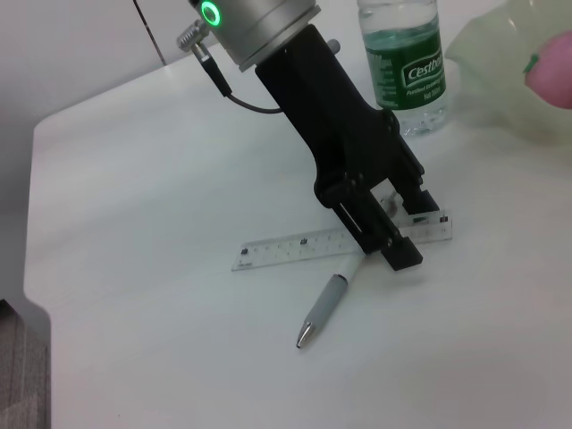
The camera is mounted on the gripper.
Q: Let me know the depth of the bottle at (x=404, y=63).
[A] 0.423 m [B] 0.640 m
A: A
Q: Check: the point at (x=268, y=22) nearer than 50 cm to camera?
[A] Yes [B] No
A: A
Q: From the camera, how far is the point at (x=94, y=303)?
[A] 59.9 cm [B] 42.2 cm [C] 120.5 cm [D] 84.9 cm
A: B
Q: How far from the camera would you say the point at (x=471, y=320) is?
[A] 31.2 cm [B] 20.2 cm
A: A
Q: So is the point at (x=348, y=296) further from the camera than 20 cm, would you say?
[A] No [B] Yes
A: B
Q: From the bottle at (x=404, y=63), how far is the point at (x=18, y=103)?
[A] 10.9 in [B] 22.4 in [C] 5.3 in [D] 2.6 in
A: B
